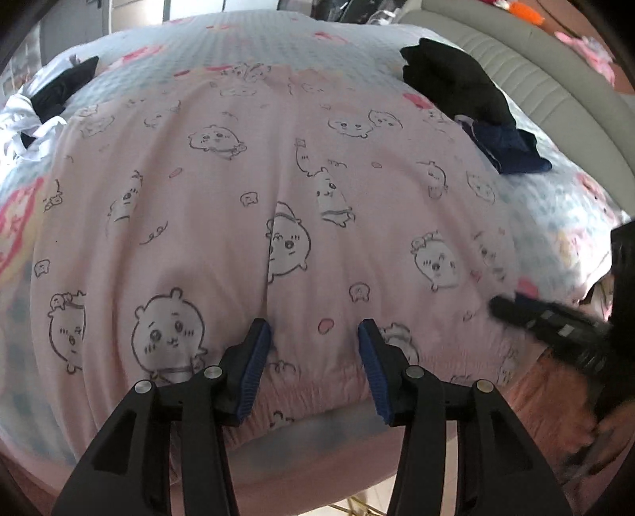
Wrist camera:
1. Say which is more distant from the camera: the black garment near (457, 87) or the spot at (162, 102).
I'd go with the black garment near (457, 87).
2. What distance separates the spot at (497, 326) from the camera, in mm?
131 mm.
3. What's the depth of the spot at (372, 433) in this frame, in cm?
It's about 9 cm away.
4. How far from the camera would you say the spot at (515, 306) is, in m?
0.12 m.
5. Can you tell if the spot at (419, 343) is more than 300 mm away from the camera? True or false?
False
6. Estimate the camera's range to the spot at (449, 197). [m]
Close to 0.18 m.
